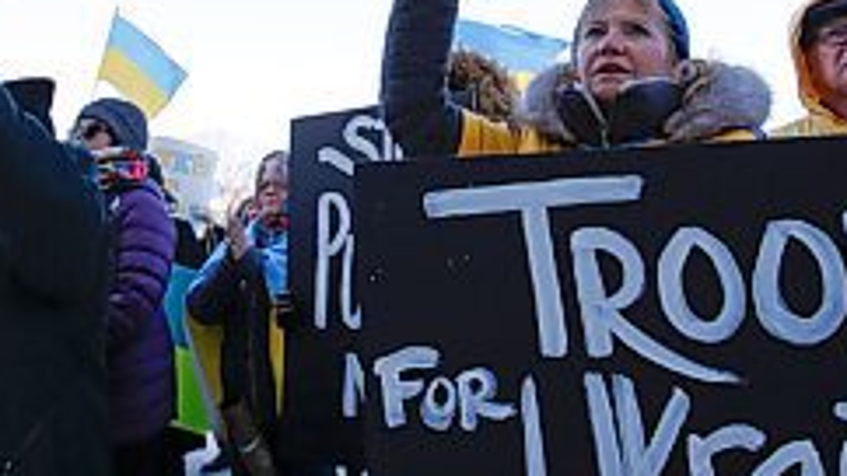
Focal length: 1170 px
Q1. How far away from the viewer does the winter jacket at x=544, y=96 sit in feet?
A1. Maybe 7.5 ft.

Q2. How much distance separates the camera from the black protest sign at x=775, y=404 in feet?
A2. Around 4.8 ft.

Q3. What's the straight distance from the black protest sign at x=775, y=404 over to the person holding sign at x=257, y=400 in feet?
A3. About 7.9 ft, straight-line.

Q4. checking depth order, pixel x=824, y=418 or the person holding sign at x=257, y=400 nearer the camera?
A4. Closer: pixel x=824, y=418

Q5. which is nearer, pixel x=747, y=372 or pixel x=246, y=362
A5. Pixel x=747, y=372 sits closer.

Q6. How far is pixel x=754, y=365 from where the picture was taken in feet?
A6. 4.9 ft or so.

